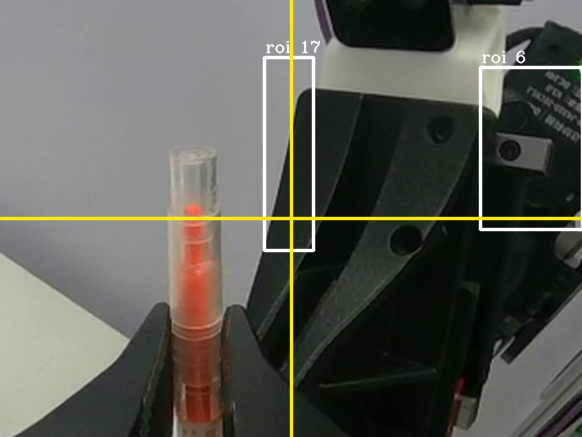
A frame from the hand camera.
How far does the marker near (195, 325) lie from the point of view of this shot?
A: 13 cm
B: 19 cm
A
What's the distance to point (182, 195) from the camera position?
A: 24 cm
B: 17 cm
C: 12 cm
C
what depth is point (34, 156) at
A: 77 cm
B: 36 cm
A
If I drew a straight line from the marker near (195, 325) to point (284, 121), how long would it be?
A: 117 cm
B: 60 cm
B
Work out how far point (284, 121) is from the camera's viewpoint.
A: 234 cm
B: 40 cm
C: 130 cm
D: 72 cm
D
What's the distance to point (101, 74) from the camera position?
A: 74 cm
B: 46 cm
A
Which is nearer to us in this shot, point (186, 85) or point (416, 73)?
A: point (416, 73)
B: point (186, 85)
A
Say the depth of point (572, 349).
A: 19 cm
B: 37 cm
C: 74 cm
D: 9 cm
C
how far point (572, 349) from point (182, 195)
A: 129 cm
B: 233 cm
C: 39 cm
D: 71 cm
D
